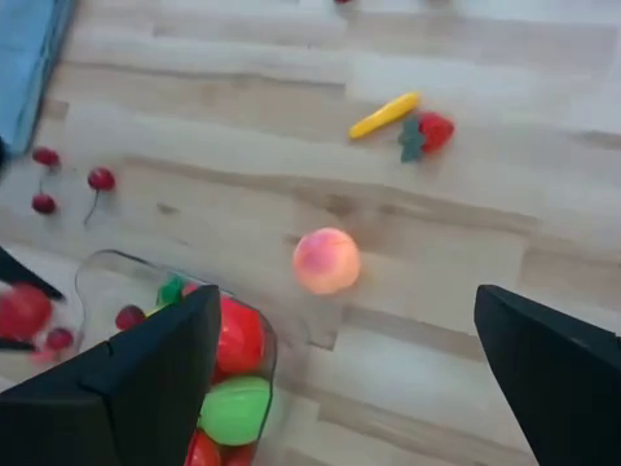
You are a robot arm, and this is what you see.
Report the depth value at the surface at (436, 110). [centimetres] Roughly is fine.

Roughly 36 centimetres from the viewpoint.

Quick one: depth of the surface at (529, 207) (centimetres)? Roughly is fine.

I'd say 33 centimetres.

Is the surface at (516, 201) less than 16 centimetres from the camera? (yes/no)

no

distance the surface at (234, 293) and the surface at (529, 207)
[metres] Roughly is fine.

About 0.26 metres.

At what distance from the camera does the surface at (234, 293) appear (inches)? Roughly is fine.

It's 15 inches away.

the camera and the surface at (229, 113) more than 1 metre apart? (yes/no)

no

